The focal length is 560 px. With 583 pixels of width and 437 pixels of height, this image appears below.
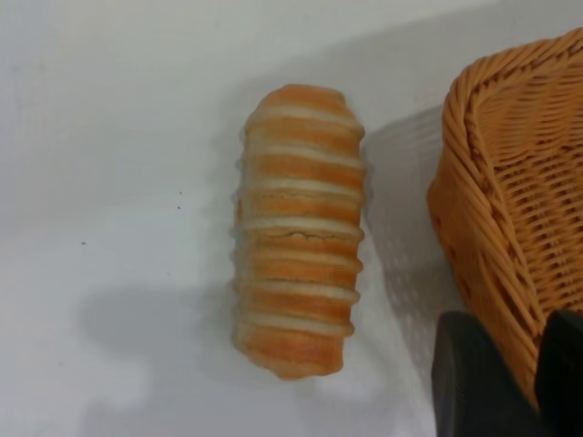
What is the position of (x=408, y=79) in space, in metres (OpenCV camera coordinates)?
(0.066, -0.087, 0.334)

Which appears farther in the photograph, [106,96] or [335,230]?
[106,96]

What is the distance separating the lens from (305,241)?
0.261 meters

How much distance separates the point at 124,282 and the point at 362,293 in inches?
4.91

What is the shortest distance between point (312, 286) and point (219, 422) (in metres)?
0.087

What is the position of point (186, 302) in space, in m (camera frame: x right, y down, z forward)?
(-0.057, 0.040, 0.287)

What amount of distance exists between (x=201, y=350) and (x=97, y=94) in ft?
0.485

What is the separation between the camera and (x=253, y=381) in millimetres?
286

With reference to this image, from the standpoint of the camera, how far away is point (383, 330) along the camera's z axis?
0.990ft

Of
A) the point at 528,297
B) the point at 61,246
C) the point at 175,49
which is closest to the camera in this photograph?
the point at 528,297

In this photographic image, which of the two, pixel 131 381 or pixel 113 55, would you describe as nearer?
pixel 131 381

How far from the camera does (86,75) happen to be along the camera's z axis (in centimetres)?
30.3

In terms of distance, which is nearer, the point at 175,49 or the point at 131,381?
the point at 131,381

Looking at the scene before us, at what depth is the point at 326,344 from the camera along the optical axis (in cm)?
25.6

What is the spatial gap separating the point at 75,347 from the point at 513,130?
0.249 metres

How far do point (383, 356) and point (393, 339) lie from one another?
0.035 feet

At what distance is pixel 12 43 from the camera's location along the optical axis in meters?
0.300

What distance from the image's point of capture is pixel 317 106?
0.934 ft

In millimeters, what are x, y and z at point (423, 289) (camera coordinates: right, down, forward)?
(70, 35, 310)

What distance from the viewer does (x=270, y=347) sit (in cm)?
25.3

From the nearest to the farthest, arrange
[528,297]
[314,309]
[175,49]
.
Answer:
[528,297], [314,309], [175,49]

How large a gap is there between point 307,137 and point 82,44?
0.137m

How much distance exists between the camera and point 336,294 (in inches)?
10.28
